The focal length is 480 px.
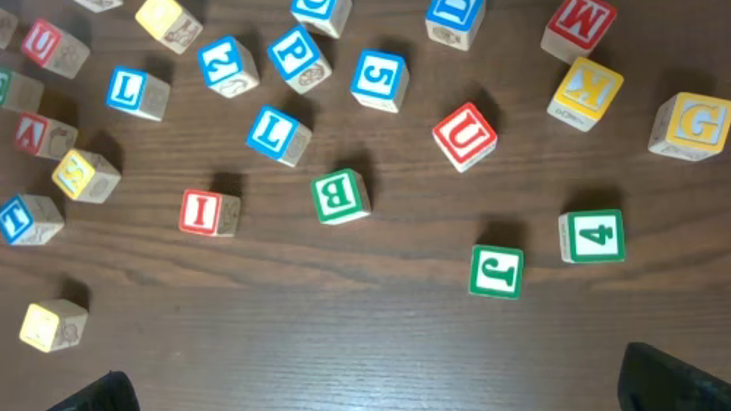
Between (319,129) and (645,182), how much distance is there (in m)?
0.222

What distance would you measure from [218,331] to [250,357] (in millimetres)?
33

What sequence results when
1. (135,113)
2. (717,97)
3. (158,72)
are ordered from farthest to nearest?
1. (158,72)
2. (135,113)
3. (717,97)

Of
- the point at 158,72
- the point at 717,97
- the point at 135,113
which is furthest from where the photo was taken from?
the point at 158,72

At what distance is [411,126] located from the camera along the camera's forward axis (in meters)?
0.338

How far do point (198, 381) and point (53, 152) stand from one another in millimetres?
218

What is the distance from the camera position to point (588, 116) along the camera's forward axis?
286mm

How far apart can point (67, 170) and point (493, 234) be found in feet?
1.055

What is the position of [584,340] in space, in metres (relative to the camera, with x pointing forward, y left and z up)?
(0.302, -0.141, -0.087)

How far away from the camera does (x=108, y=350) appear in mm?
377

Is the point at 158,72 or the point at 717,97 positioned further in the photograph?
the point at 158,72

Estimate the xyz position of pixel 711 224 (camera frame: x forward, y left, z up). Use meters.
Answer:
(0.293, -0.214, -0.012)

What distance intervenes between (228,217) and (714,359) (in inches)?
12.99

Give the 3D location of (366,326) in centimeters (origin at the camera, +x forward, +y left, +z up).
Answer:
(33.2, 0.0, -8.6)

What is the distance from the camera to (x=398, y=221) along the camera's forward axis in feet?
1.096

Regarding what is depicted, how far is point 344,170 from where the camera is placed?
314mm

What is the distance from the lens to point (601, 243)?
27.7 cm

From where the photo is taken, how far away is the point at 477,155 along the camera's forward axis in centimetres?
29.9

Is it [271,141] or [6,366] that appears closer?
[271,141]

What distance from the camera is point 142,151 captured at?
1.260 feet

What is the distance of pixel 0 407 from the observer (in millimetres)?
396

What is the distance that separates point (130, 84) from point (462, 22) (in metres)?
0.243

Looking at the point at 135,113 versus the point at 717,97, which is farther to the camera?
the point at 135,113
